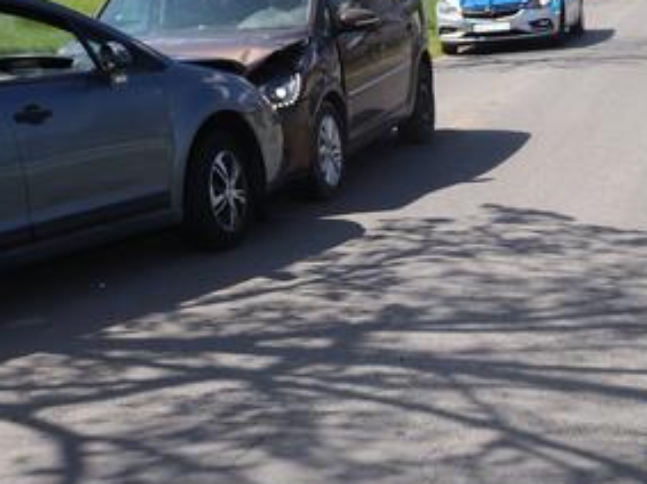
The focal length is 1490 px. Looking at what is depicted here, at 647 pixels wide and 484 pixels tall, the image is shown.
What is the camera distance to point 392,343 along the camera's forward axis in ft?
21.3

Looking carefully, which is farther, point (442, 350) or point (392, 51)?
point (392, 51)

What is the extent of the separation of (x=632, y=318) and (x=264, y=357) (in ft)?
5.69

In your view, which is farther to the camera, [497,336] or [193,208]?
[193,208]

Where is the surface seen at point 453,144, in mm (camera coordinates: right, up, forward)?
(1135, 846, 12928)

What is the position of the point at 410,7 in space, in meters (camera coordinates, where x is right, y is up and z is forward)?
(0.73, 1.97, 12.47)

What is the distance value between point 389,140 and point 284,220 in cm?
375

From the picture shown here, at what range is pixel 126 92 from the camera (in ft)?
26.5

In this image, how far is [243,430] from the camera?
5404 mm

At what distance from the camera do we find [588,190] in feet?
33.9

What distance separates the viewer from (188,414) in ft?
18.5

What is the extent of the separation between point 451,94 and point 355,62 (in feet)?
21.0

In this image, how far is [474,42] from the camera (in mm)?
23820

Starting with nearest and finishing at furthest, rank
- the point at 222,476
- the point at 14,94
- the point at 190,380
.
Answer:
the point at 222,476
the point at 190,380
the point at 14,94

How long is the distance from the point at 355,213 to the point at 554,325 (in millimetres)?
3252

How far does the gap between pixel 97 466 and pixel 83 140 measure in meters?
2.92

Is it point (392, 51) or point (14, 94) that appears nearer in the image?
point (14, 94)

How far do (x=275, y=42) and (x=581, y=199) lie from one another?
7.56 feet

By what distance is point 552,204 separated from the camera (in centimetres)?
981

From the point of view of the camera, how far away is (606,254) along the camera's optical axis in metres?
8.18

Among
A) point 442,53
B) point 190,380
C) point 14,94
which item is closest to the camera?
point 190,380

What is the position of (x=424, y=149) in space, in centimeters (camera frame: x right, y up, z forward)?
(86, 79, 1275)

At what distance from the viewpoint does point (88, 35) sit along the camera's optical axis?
26.5ft
